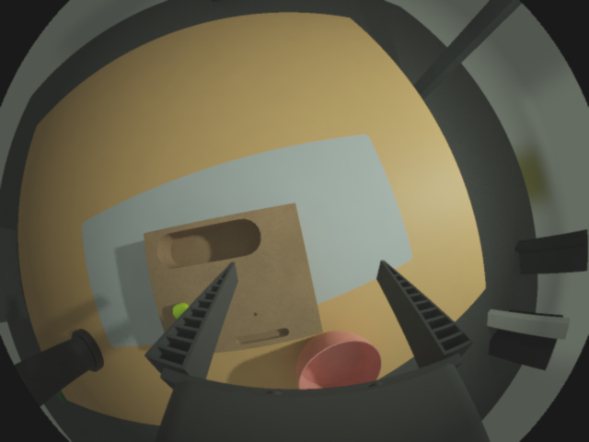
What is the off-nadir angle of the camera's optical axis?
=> 12°.
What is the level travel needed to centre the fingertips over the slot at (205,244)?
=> 10.2 centimetres.
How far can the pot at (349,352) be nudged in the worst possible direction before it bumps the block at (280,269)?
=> 1.6 centimetres.
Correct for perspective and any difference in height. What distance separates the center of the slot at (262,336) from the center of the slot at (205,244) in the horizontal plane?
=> 12.4 centimetres.
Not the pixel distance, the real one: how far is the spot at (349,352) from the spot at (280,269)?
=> 17.8 centimetres.
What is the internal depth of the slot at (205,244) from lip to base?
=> 3.7 centimetres.
